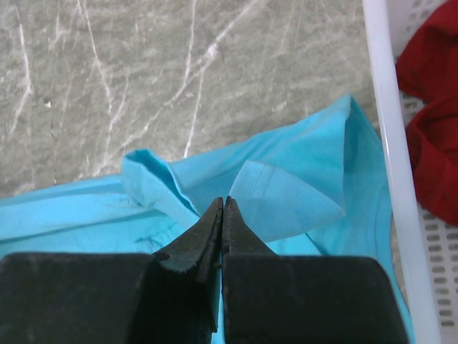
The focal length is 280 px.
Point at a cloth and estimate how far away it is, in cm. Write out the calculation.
Position in the image: (426, 66)
Edges: (427, 20), (427, 208)
Apparent size = 208 - 20 = 188 px
Real size ≈ 15.9 cm
Distance from the camera = focal length * real size / apparent size = 280 * 15.9 / 188 = 23.7 cm
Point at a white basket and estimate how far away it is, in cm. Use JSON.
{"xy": [431, 243], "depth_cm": 25.3}
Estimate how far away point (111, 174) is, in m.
0.34
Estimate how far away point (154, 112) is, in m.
0.33
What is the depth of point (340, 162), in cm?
24.3
